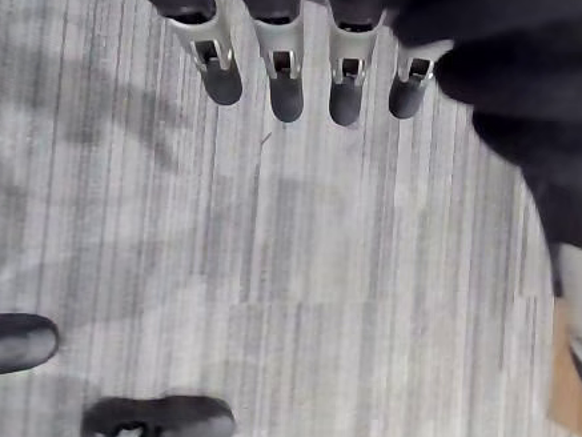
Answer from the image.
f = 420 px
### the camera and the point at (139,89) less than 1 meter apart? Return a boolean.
true

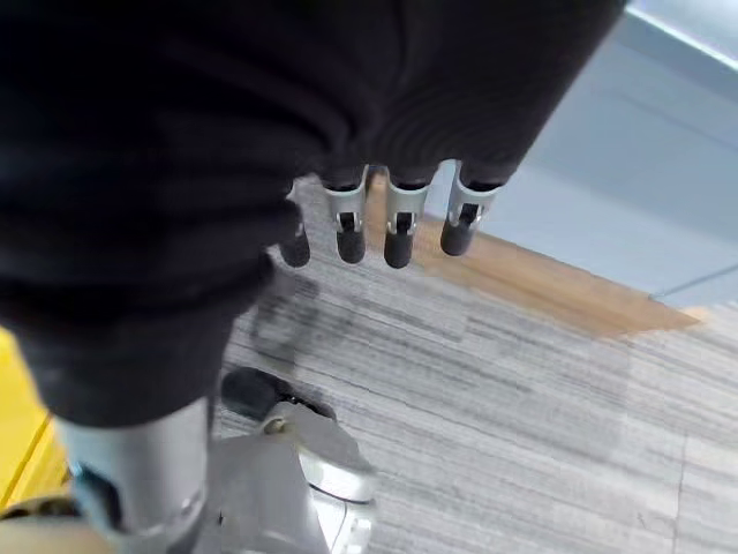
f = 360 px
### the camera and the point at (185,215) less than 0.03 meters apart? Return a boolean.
false

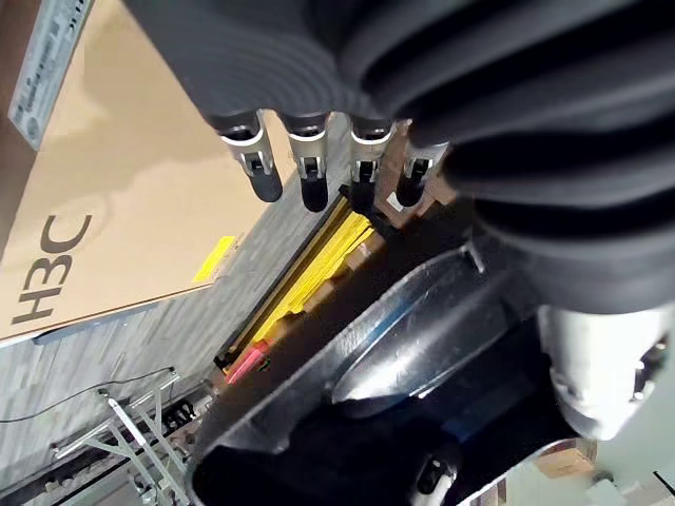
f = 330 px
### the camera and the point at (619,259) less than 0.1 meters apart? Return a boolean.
true

